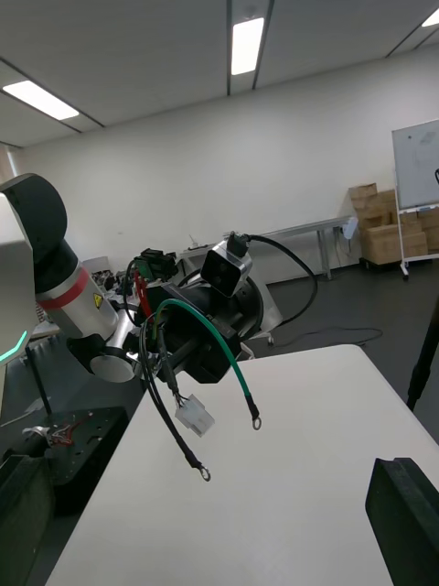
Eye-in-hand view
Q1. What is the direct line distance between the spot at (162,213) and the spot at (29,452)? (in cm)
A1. 372

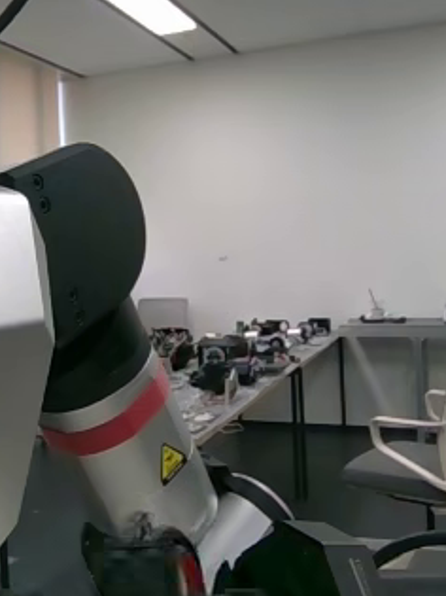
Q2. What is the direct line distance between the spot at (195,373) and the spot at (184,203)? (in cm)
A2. 241

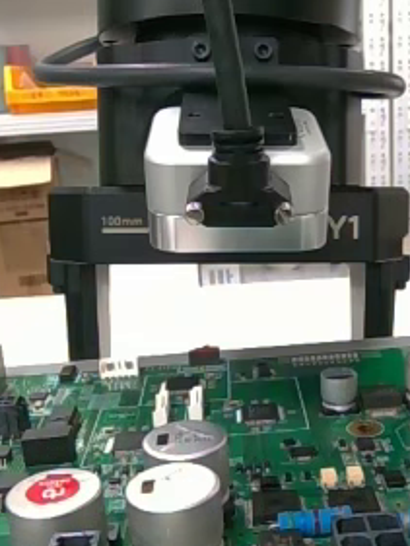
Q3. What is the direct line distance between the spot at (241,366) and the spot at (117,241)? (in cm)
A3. 6

